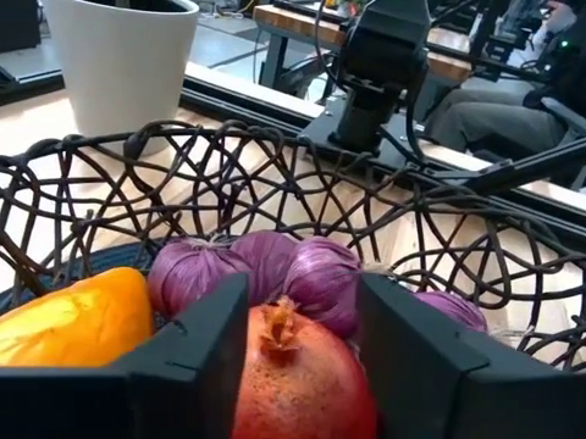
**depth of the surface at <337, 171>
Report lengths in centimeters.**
44.9 centimeters

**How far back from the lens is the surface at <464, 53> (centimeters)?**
129.4 centimeters

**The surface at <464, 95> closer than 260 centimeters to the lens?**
Yes

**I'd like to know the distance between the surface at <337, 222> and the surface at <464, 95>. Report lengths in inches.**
56.3 inches

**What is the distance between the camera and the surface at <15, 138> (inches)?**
15.3 inches

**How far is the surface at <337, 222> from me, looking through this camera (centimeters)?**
36.0 centimeters

